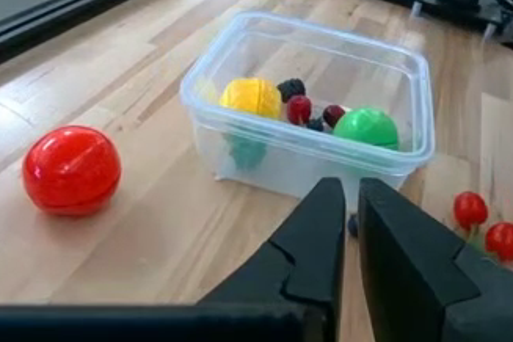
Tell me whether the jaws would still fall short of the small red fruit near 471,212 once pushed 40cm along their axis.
No.
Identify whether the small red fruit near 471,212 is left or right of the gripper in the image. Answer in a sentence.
To center on the small red fruit near 471,212, the arm must translate right.
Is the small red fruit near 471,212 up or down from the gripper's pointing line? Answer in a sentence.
To aim directly at the small red fruit near 471,212, the end effector must shift, in its own frame, down.
